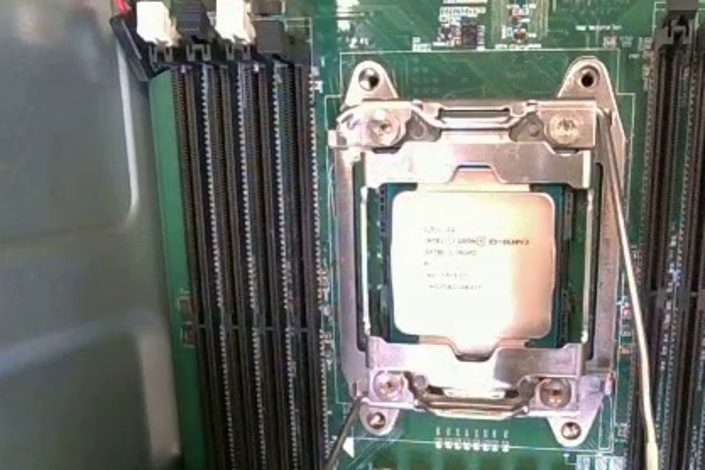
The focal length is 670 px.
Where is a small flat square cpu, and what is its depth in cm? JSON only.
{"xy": [472, 262], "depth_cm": 17.5}
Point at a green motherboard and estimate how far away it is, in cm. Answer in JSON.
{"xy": [423, 17], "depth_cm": 16.9}
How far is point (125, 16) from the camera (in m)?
0.165
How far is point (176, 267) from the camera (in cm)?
19.4
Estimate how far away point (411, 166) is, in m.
0.172
